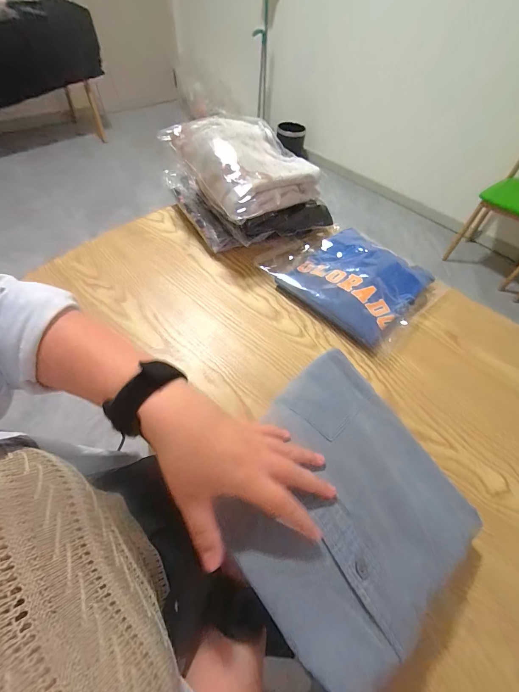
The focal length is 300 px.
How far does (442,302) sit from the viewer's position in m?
0.56

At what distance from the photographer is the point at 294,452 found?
27.3 cm

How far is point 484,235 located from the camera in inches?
79.76

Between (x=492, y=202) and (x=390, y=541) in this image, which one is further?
(x=492, y=202)

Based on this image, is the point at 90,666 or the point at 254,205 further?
the point at 254,205

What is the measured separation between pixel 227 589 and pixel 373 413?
21.9cm

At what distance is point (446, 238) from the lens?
219.5cm

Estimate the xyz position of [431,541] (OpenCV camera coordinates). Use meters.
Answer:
(0.156, 0.177, 0.271)

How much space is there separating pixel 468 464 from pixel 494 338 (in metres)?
0.26

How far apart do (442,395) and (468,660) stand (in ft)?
0.95

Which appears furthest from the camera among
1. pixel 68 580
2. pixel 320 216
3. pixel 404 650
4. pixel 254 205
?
pixel 320 216

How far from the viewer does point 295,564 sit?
233mm

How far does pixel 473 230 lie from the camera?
200.9 centimetres

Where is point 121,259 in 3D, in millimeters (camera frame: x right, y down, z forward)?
(-264, -164, 569)

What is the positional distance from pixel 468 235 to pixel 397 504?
2368 mm

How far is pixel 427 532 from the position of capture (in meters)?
0.27

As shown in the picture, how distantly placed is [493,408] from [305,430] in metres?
0.33

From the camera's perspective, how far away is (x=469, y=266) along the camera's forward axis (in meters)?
2.01

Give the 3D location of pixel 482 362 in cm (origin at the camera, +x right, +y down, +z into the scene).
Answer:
(36.9, 2.8, 49.3)

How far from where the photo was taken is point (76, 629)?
0.17m

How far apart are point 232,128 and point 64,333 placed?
534 mm

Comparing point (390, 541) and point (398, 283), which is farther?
point (398, 283)

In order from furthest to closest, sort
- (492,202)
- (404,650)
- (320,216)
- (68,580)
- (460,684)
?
(492,202)
(320,216)
(460,684)
(404,650)
(68,580)
